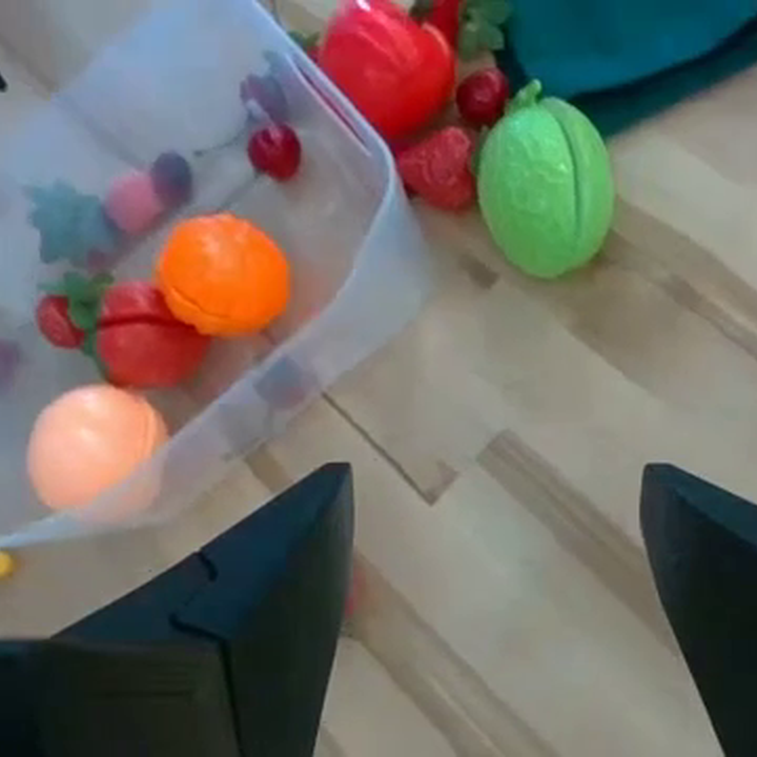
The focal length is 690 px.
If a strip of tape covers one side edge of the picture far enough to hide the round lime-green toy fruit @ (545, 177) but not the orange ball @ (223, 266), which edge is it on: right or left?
Right.
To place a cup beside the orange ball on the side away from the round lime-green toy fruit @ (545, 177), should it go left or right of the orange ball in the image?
Left.
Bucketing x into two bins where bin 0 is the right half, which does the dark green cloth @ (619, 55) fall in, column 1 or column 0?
Column 0.
